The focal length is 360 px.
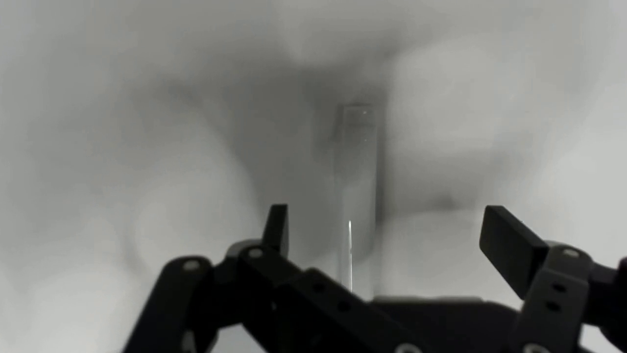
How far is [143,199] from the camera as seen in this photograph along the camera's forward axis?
0.19 meters

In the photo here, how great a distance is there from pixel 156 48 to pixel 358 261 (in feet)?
0.48

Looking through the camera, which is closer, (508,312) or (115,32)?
(508,312)

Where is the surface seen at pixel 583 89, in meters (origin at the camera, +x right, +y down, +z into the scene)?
(0.125, -0.041, 0.168)

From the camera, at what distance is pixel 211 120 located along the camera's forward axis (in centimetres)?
17.9

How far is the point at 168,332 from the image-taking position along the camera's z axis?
0.08 meters

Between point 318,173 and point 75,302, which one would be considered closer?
point 318,173

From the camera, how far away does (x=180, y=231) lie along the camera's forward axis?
0.20 metres

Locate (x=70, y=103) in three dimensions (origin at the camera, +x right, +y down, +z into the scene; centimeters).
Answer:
(-12.2, -3.7, 17.9)

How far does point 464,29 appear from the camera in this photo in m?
0.16

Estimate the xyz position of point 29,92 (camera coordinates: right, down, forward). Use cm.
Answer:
(-14.2, -4.2, 17.8)

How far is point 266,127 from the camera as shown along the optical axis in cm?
17.9

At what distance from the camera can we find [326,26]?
16.4 centimetres

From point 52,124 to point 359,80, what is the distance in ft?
0.51

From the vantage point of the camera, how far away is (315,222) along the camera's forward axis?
193 mm

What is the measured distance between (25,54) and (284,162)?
5.28 inches

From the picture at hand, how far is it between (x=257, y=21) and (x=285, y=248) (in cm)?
10.3

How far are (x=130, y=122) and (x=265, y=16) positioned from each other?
3.38 inches

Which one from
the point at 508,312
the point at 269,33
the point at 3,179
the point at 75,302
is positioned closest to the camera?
the point at 508,312

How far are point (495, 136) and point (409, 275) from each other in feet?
0.28

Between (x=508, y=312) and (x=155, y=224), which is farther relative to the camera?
(x=155, y=224)

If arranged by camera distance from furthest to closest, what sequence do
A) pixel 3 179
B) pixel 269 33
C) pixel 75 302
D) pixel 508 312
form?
pixel 75 302 → pixel 3 179 → pixel 269 33 → pixel 508 312

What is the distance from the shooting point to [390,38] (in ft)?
0.54
